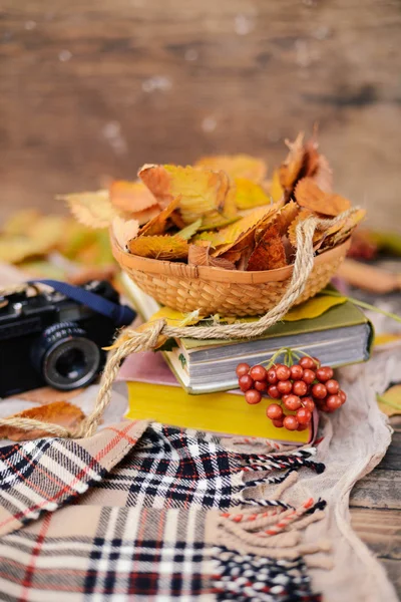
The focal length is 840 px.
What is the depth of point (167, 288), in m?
0.769
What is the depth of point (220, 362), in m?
0.771
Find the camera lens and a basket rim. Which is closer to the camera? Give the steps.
Camera lens: pixel (66, 356), depth: about 86.3 cm
Basket rim: pixel (213, 271), depth: about 73.5 cm
Comparison: 73.5 < 86.3
Closer: basket rim
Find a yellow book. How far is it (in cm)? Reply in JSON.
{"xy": [197, 408], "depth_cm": 79.3}
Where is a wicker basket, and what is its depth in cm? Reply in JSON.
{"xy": [222, 282], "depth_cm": 74.0}
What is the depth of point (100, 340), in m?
0.874
